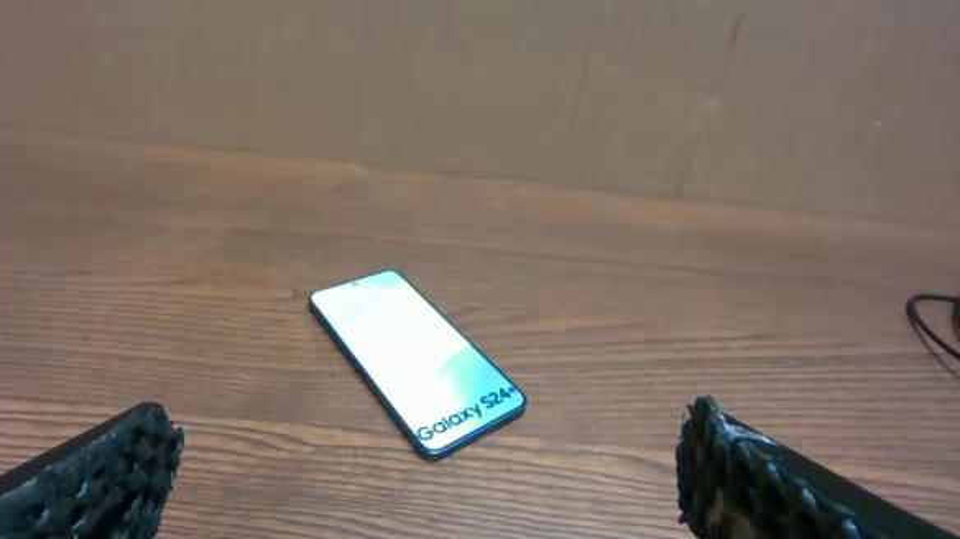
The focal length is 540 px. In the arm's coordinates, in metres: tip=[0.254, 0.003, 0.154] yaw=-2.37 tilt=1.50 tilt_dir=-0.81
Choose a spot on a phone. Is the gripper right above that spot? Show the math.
Phone: pixel (416, 363)
Going straight down, the gripper lands: below the picture
Error right in the picture ≈ 0.008 m
Error up in the picture ≈ 0.185 m
Picture right, in the arm's axes = (cos(yaw), sin(yaw)) = (cos(-2.37), sin(-2.37)) = (-0.717, -0.697)
Picture up, in the arm's axes = (-sin(yaw), cos(yaw)) = (0.697, -0.717)
Move = error right · picture right + error up · picture up = 0.008 · (-0.717, -0.697) + 0.185 · (0.697, -0.717) = (0.123, -0.138) m
Goal = tip + move = (0.254, 0.003) + (0.123, -0.138) = (0.377, -0.135) m
Distance to move = √(0.123² + (-0.138)²) = 0.185 m
Lined up (within 0.02 m)? 0.185 ≥ 0.02, so no
